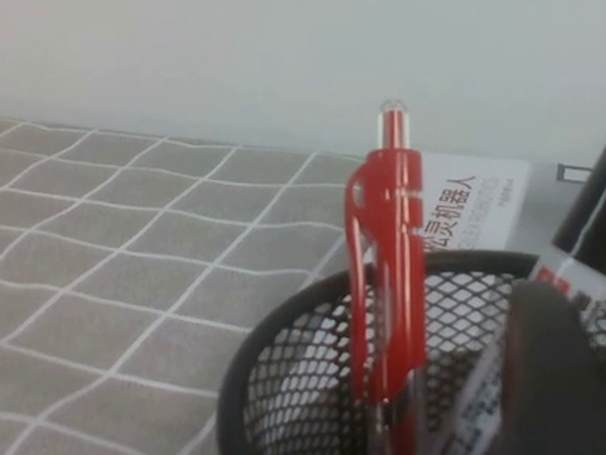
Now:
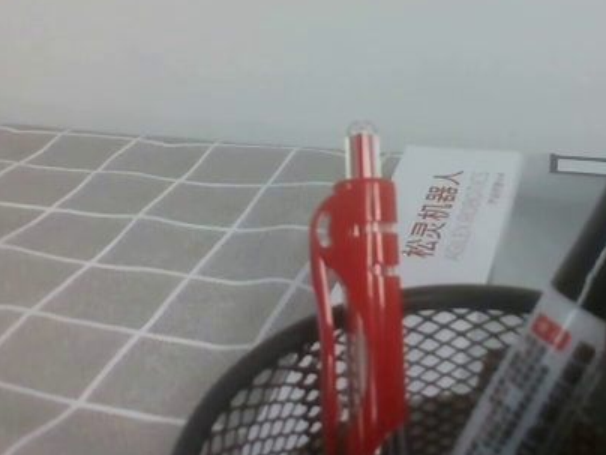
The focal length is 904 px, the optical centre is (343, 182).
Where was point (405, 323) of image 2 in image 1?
[427, 282]
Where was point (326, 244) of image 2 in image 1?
[360, 205]
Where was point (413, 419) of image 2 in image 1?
[430, 372]
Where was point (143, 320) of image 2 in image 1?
[169, 303]
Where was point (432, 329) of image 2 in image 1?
[451, 289]
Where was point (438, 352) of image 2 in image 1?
[455, 310]
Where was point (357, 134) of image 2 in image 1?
[390, 111]
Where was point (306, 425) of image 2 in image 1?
[336, 369]
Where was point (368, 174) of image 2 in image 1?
[398, 146]
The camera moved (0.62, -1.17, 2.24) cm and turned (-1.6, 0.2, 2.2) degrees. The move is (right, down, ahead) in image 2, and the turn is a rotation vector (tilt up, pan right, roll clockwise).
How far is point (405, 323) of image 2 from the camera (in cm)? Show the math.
In image 1: (427, 282)
Lens distortion: small
Corrected for the turn = (427, 282) rotated by (1.6, -0.2, -2.2) degrees = (427, 253)
Shift in y = 253 - 323 = -70 px
Pixels from centre = 253 - 182 = 71 px
Depth = (focal length × move down - pixels from centre × move ahead) / shift = (904 × (-1.17) - 71 × 2.24) / (-70) = (-1057.68 - 159.04) / (-70) = -1216.72 / (-70) = 17.4 cm
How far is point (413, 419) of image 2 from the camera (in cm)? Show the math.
In image 1: (430, 372)
Lens distortion: small
Corrected for the turn = (430, 372) rotated by (1.6, -0.2, -2.2) degrees = (433, 342)
Shift in y = 342 - 419 = -77 px
Pixels from centre = 342 - 182 = 160 px
Depth = (focal length × move down - pixels from centre × move ahead) / shift = (904 × (-1.17) - 160 × 2.24) / (-77) = (-1057.68 - 358.4) / (-77) = -1416.08 / (-77) = 18.4 cm
